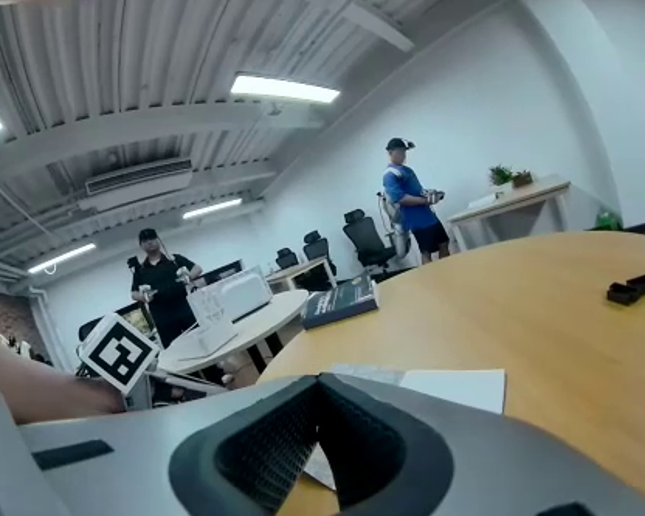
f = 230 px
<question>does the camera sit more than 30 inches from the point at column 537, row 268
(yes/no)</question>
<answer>No</answer>
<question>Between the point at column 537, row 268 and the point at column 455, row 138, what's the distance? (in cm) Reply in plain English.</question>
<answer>As the crow flies, the point at column 537, row 268 to the point at column 455, row 138 is 256.2 centimetres.</answer>
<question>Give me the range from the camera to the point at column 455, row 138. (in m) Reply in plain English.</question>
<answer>The estimated depth of the point at column 455, row 138 from the camera is 2.329 metres.</answer>
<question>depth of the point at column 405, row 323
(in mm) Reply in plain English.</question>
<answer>Relative to the camera, the point at column 405, row 323 sits at a depth of 521 millimetres.</answer>
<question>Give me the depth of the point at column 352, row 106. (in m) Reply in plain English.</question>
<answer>The z-distance from the camera to the point at column 352, row 106 is 2.972 metres.</answer>
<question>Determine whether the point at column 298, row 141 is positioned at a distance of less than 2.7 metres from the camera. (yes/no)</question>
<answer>No</answer>
